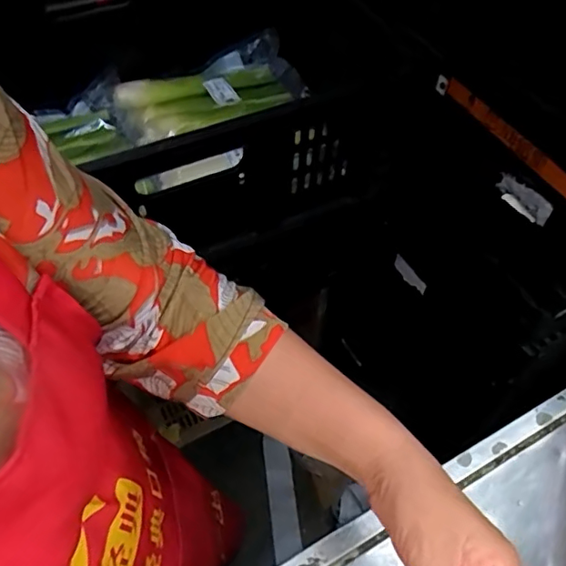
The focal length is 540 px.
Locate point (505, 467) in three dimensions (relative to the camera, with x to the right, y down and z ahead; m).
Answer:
(0.210, 0.174, 0.501)

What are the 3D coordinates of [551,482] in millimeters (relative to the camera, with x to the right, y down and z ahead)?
(252, 187, 497)

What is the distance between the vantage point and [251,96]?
0.86 metres

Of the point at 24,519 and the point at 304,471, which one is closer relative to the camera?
the point at 24,519

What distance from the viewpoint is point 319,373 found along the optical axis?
13.72 inches

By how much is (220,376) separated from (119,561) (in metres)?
0.14

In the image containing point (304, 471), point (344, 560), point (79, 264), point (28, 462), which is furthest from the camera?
point (304, 471)

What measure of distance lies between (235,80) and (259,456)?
0.83m

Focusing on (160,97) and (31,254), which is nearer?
(31,254)

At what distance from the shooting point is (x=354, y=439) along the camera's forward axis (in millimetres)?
328

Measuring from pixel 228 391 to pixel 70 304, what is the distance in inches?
4.69

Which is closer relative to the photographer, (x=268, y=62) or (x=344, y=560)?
(x=344, y=560)

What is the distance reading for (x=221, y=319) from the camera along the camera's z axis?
0.35 m

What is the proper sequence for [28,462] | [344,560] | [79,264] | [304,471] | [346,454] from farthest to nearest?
[304,471], [344,560], [346,454], [79,264], [28,462]

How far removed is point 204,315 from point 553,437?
0.38 m

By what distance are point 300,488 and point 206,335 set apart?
3.364 feet

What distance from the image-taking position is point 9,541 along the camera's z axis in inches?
8.90

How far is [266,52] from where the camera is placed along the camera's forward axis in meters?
0.91

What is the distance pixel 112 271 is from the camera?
0.31 metres

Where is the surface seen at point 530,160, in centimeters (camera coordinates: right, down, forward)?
(25.3, -12.5, 54.7)

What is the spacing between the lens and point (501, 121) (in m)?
0.56

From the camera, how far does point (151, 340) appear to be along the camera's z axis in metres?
0.35

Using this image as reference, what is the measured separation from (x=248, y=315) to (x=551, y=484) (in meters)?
0.35
